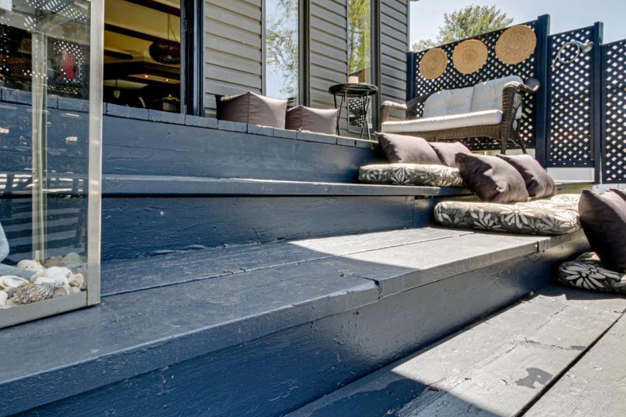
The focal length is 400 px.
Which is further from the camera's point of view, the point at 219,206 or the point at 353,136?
the point at 353,136

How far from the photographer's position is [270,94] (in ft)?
12.1

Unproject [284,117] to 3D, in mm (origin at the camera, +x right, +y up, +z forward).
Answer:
(-230, 705, 3096)

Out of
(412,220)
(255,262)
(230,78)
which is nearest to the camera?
(255,262)

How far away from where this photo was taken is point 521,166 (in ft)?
8.94

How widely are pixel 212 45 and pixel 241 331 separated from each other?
290 cm

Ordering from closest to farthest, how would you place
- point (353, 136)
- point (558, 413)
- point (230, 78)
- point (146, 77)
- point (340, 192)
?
point (558, 413), point (340, 192), point (230, 78), point (353, 136), point (146, 77)

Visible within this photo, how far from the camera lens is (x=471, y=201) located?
89.5 inches

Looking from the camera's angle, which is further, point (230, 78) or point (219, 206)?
point (230, 78)

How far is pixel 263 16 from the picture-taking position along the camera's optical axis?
349cm

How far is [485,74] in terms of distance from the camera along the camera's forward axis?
514 cm

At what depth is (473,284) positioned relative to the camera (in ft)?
4.58

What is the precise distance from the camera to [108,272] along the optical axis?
3.19 feet

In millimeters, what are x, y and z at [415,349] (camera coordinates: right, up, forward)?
(278, -388, 1163)

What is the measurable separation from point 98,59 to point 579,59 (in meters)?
5.38

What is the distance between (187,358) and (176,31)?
5943 millimetres

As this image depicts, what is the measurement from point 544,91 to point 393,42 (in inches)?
70.8

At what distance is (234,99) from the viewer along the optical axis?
298cm

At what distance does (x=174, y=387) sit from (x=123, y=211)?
0.64 meters

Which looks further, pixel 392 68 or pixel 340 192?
pixel 392 68

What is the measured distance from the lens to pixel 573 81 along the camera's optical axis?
4747mm

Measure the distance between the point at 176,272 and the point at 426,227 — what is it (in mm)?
1481

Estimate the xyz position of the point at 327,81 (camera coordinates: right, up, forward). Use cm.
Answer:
(14, 130, 409)
